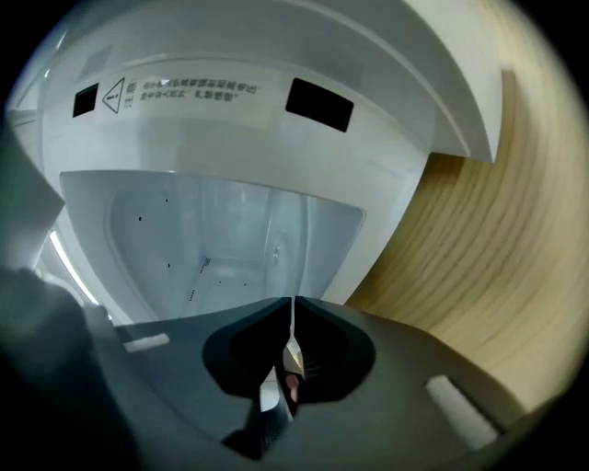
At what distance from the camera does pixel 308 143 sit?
42 mm

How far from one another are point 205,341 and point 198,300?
1.012 feet

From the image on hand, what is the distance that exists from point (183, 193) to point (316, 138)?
272 mm

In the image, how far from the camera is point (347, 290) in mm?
94

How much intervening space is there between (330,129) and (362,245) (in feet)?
0.19

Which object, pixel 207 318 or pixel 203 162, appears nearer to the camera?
pixel 203 162

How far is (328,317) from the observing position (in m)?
0.07

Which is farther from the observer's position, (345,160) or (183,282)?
(183,282)

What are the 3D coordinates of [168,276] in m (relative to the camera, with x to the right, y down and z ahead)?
(-0.227, 0.078, 0.194)

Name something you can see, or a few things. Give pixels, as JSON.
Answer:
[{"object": "warning label", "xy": [179, 91]}]

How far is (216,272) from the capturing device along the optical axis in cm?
33.9

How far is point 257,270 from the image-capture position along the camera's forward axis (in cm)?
37.1

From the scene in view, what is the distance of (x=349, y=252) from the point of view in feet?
0.24

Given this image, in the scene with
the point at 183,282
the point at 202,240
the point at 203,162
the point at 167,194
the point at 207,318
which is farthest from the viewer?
the point at 202,240

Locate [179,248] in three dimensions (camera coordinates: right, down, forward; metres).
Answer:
(-0.228, 0.031, 0.226)

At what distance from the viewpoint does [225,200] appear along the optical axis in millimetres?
288

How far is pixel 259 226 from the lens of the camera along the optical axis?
338mm

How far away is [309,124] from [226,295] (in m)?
0.37
